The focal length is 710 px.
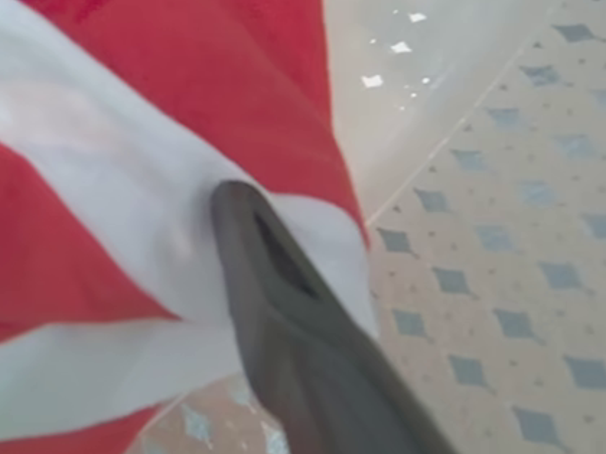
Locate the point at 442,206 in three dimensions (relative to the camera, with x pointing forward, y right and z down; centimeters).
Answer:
(16.1, 2.8, -0.5)

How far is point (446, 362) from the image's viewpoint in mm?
141

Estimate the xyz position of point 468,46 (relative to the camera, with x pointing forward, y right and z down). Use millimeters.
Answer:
(177, 38, -43)

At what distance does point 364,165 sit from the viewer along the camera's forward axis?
0.177 metres

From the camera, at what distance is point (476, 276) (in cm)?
14.8

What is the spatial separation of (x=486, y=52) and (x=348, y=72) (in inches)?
1.19

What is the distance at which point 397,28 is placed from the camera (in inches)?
6.99

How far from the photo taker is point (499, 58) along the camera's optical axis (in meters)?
0.172

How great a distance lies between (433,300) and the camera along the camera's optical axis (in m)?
0.150

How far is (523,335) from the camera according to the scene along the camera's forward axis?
0.449 feet

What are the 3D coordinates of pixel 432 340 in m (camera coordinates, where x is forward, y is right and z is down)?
(0.145, 0.023, 0.021)

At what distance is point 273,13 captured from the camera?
0.450ft

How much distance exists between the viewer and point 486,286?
5.73 inches
